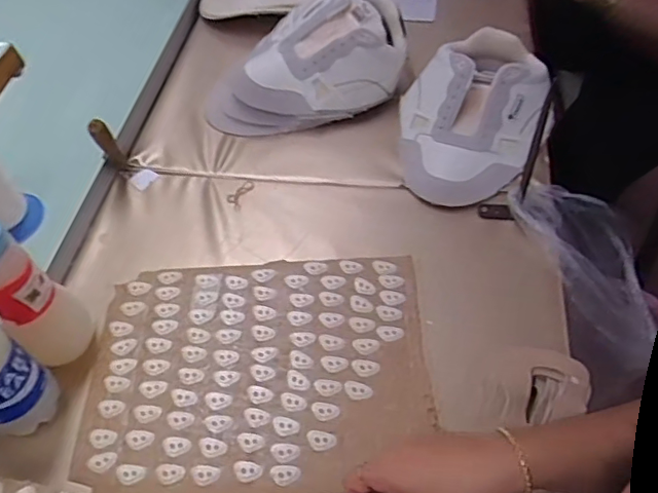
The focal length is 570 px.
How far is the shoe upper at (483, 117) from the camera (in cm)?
70.9
